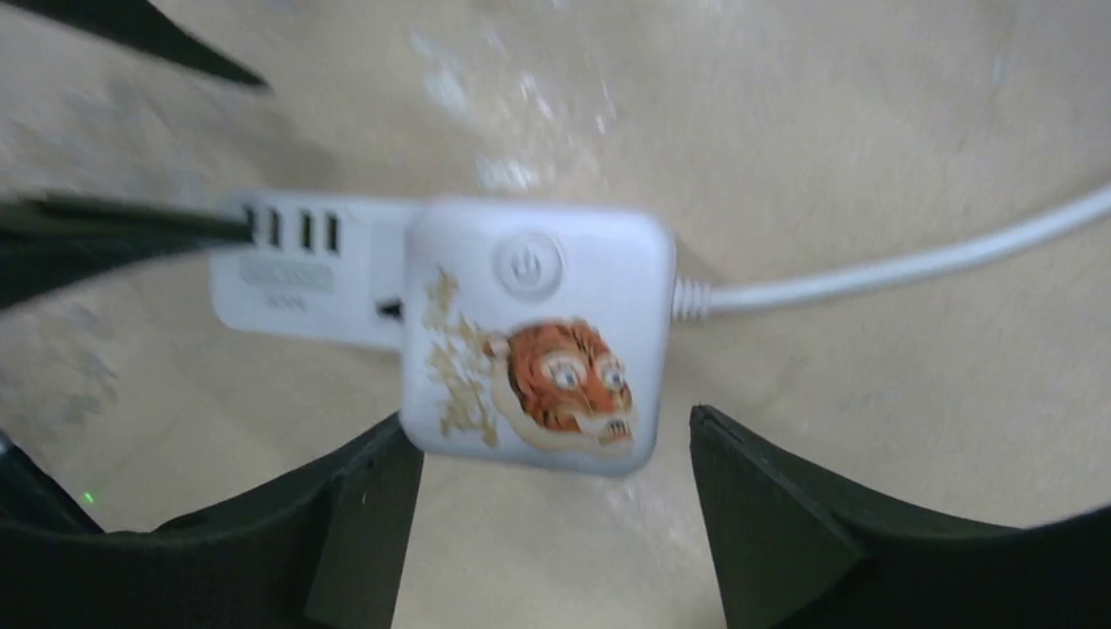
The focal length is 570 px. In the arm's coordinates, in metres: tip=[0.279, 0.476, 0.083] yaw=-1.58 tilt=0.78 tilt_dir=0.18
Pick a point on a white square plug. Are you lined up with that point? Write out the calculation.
White square plug: at (537, 341)
Going straight down, the gripper lands at: (558, 423)
Error right in the image ≈ 0.002 m
Error up in the image ≈ 0.024 m
Image right, in the arm's axes = (cos(yaw), sin(yaw)) = (cos(-1.58), sin(-1.58)) = (-0.009, -1.000)
Image up, in the arm's axes = (-sin(yaw), cos(yaw)) = (1.000, -0.009)
Move = error right × image right + error up × image up = 0.002 × (-0.009, -1.000) + 0.024 × (1.000, -0.009) = (0.024, -0.002) m
Goal = tip + move = (0.279, 0.476) + (0.024, -0.002) = (0.303, 0.474) m
Length of the move = √(0.024² + (-0.002)²) = 0.024 m
Lined up (within 0.02 m)? 0.024 ≥ 0.02, so no
